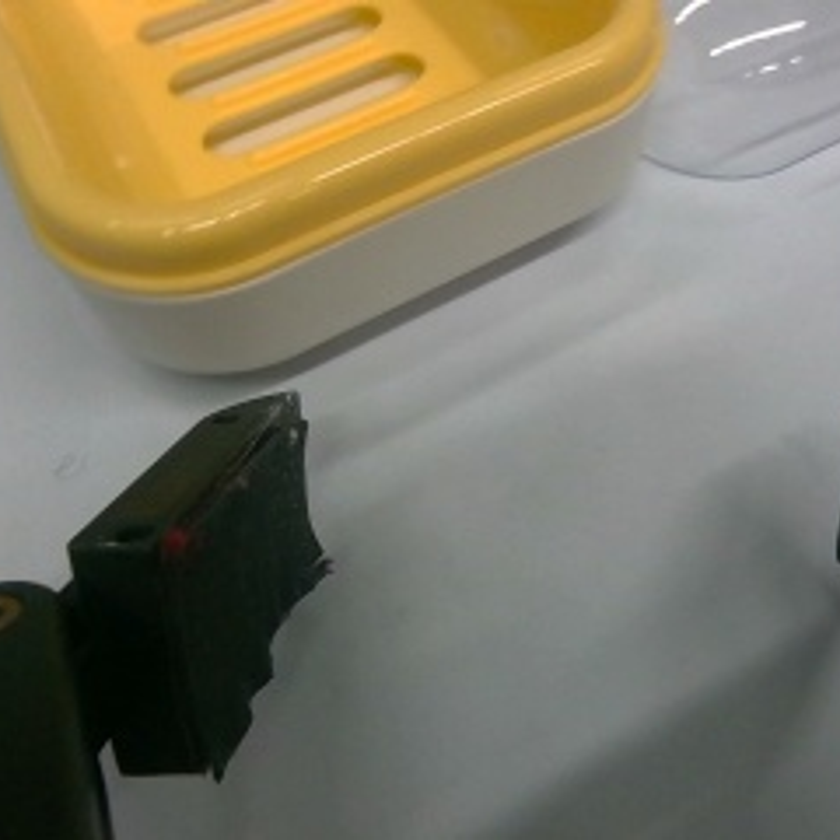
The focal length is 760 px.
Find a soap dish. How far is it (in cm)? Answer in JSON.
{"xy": [309, 159], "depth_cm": 9.3}
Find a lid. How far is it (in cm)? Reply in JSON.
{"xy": [817, 68], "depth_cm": 15.7}
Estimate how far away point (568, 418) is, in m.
0.12
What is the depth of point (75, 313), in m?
0.13
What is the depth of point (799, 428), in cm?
11.8
